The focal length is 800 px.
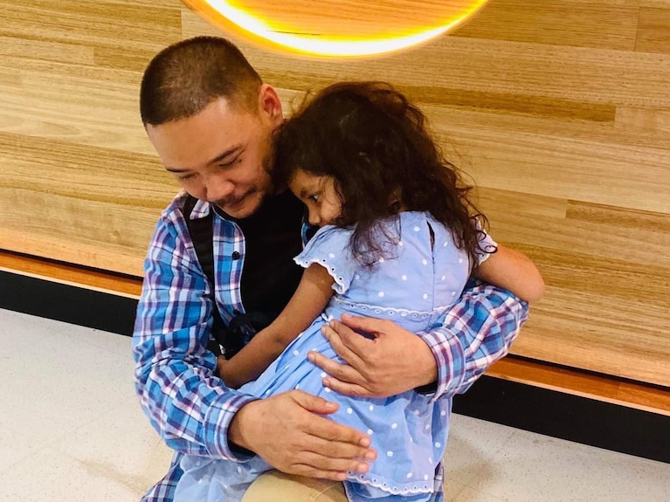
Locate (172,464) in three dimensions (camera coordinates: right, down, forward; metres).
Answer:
(-0.27, 0.35, 1.32)

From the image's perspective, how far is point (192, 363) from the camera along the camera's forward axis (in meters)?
1.19

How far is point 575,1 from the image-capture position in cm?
157

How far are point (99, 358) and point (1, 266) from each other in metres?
0.51

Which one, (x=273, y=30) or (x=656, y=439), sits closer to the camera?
(x=273, y=30)

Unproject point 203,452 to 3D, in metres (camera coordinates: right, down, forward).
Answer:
(-0.18, 0.28, 1.11)

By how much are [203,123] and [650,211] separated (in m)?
1.04

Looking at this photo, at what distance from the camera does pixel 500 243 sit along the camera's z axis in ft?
6.17

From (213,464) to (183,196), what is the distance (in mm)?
410

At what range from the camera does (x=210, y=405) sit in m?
1.08

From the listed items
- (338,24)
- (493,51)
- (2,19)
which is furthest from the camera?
(2,19)

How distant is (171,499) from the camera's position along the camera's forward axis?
1.28 m

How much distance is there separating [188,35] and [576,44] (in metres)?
0.94

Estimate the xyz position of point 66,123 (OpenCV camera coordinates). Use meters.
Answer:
(-0.75, -0.36, 2.25)

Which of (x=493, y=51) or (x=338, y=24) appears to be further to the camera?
(x=493, y=51)

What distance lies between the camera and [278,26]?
1.08 m

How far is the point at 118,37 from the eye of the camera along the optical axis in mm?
2048

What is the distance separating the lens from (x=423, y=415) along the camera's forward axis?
114cm

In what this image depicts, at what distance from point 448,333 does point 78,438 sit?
3.95 feet

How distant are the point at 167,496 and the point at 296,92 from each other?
1004mm

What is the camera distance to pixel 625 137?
164 centimetres

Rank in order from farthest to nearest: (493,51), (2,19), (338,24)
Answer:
(2,19), (493,51), (338,24)
